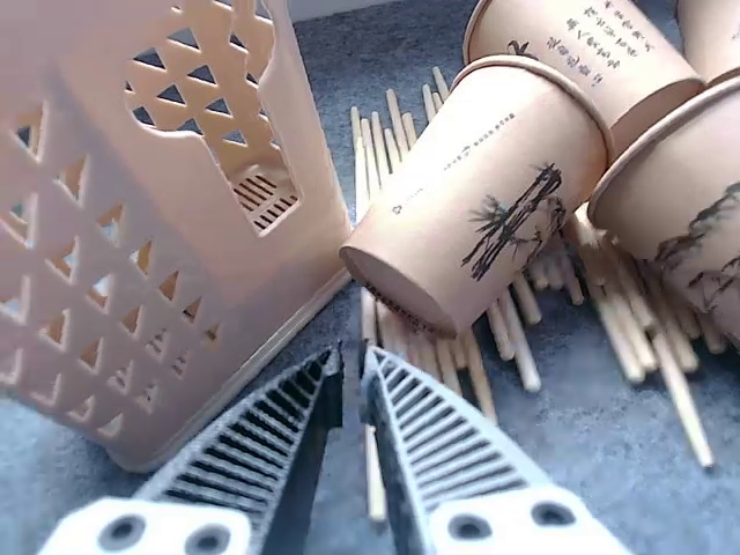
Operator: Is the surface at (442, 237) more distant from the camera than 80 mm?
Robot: Yes.
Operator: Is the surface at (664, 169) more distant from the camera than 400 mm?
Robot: No.
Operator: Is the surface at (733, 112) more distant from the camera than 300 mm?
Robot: No.
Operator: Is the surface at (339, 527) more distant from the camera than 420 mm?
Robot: No.
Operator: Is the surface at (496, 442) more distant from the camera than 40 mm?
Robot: Yes.
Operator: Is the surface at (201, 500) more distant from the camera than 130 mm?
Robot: No.
